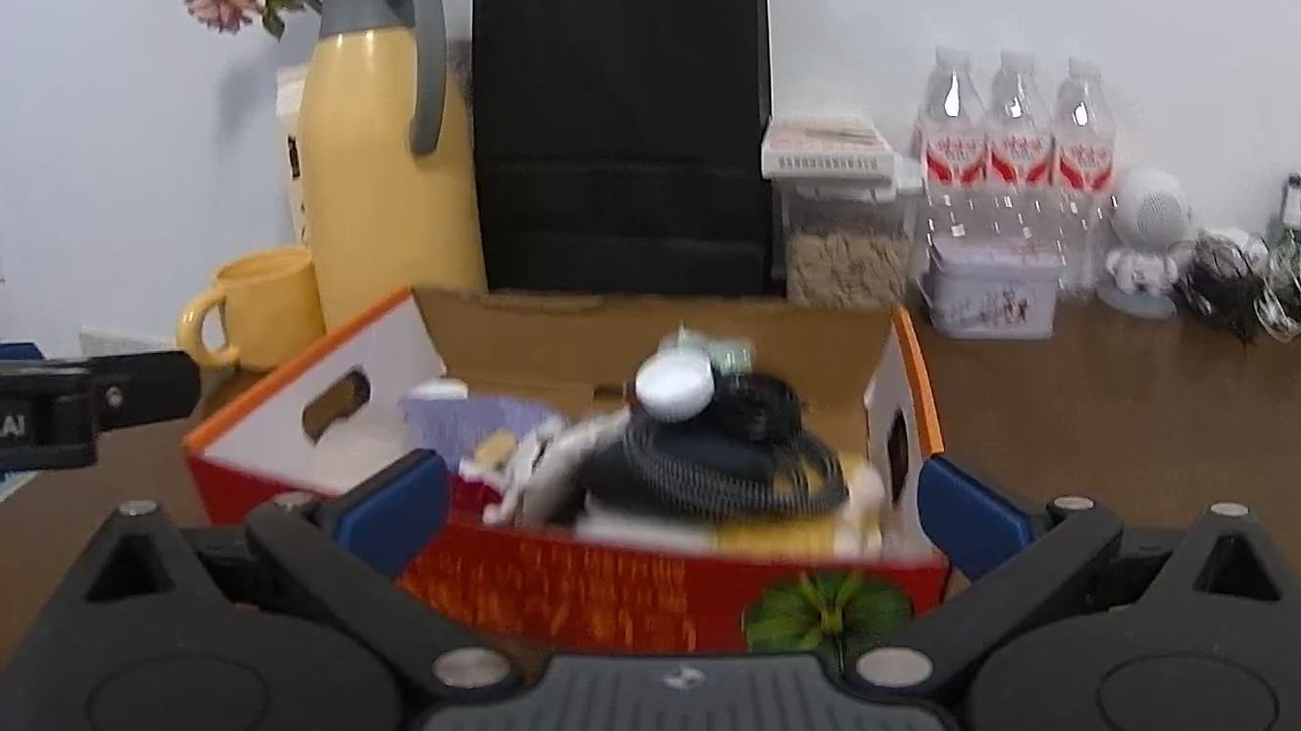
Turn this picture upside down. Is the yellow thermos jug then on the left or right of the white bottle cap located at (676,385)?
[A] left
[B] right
B

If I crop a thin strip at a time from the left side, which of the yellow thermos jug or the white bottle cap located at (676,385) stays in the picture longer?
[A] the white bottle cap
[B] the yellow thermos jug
A

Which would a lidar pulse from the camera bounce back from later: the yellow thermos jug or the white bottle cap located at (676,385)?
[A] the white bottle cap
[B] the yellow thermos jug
B

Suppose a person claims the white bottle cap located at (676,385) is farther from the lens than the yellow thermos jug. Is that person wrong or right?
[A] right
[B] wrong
B

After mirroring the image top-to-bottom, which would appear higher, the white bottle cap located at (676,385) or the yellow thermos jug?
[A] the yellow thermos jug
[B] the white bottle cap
B

